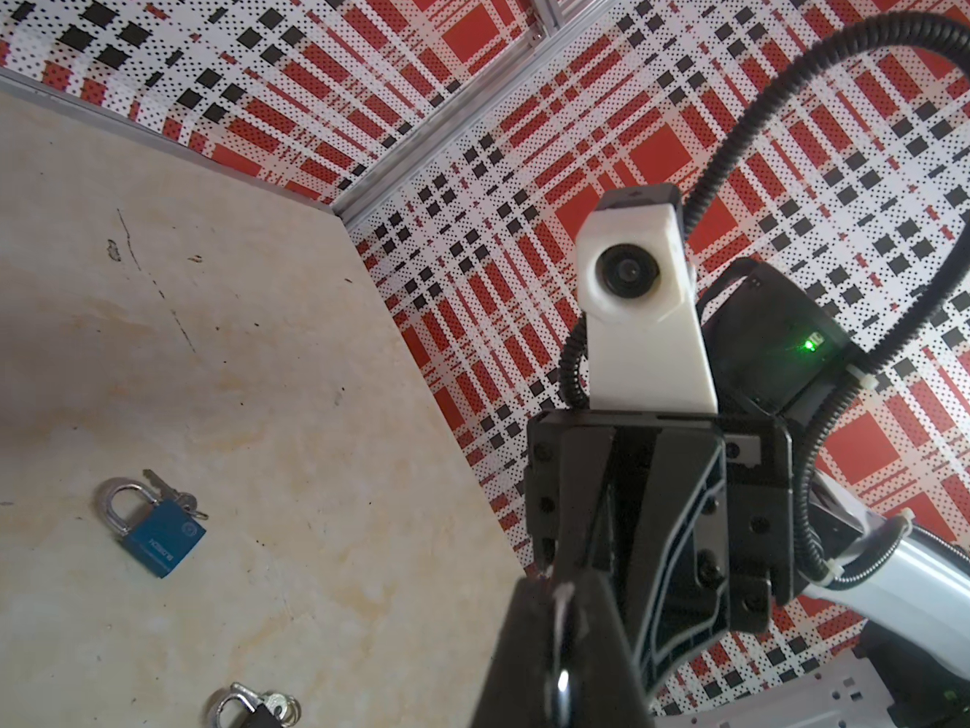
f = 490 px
(1) How far ahead of the fingertips is the loose black padlock located at 247,722, measured along the gripper's pointing direction?
Options: 11.4 cm | 2.0 cm | 3.6 cm | 6.4 cm
Solution: 11.4 cm
(2) fingertips to the blue padlocks located at 154,533, forward component along the gripper's pointing direction only?
Options: 44.5 cm | 17.0 cm | 72.0 cm | 27.5 cm
Solution: 17.0 cm
(3) The loose black padlock located at 247,722: how far above or below the gripper axis, as the wrist camera sees it?
Options: 26.0 cm down | 26.0 cm up
Solution: 26.0 cm down
(4) how far to the silver key located at 561,688 from the fingertips
Options: 4.6 cm | 2.7 cm
Solution: 2.7 cm
